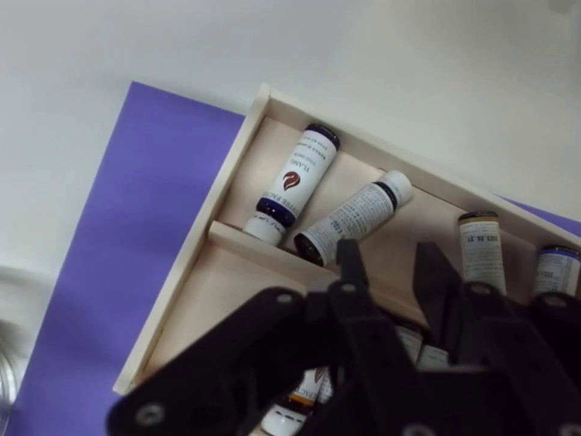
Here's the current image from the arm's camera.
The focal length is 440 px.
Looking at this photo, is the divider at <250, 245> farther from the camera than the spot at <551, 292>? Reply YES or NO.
YES

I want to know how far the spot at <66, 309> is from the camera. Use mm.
240 mm

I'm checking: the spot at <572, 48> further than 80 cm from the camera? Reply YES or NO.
NO

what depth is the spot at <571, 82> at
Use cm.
35.0 cm

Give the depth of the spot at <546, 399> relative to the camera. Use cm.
7.5 cm

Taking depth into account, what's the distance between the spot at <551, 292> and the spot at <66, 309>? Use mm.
226 mm

